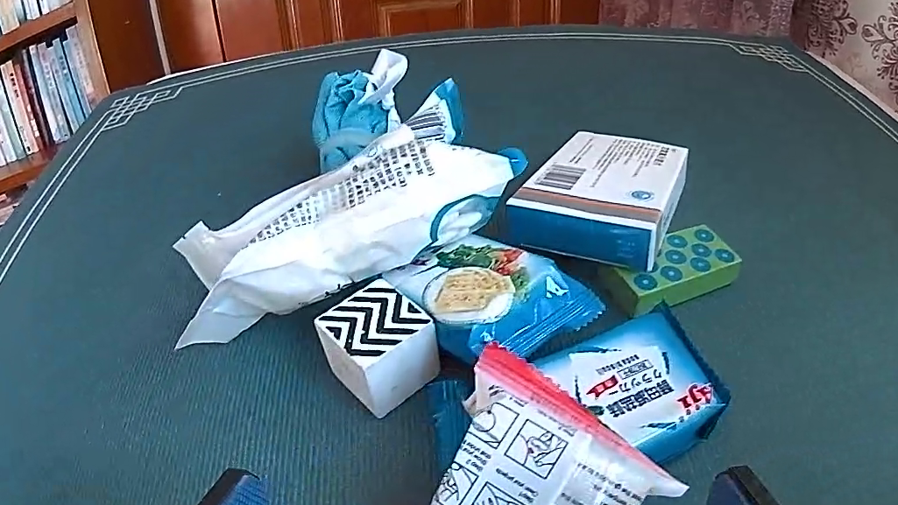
Checking: how far is the red-edged packet from my camera right now? Answer in a sentence.
=> As far as I can tell, the red-edged packet is 4.9 inches from the camera.
How far is the white sponge block at pixel (x=378, y=338) located from the green studded brick at pixel (x=698, y=263)? Answer in a sentence.
=> Measured in 3D, the distance from the white sponge block at pixel (x=378, y=338) to the green studded brick at pixel (x=698, y=263) is 5.5 inches.
Do you know how wide the white sponge block at pixel (x=378, y=338) is? Answer in a sentence.
=> The real-world width of the white sponge block at pixel (x=378, y=338) is close to 1.5 inches.
Which is further into the scene, the green studded brick at pixel (x=698, y=263) or the white sponge block at pixel (x=378, y=338)? Answer in a sentence.
=> In terms of distance to the camera, between the green studded brick at pixel (x=698, y=263) and the white sponge block at pixel (x=378, y=338) the larger belongs to the green studded brick.
